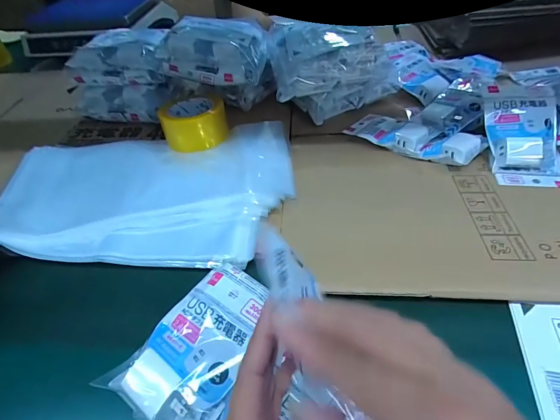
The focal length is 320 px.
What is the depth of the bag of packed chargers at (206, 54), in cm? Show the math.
Opposite edges: (159, 49), (267, 56)
Actual size ≈ 19.1 cm
Size in the image = sqrt((267 - 159)^2 + (56 - 49)^2) = 108 px
Depth = focal length * actual size / size in the image = 320 * 19.1 / 108 = 56.6 cm
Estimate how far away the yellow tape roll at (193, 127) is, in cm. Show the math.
Opposite edges: (164, 133), (226, 118)
Actual size ≈ 11.2 cm
Size in the image = sqrt((226 - 164)^2 + (133 - 118)^2) = 64 px
Depth = focal length * actual size / size in the image = 320 * 11.2 / 64 = 56.0 cm
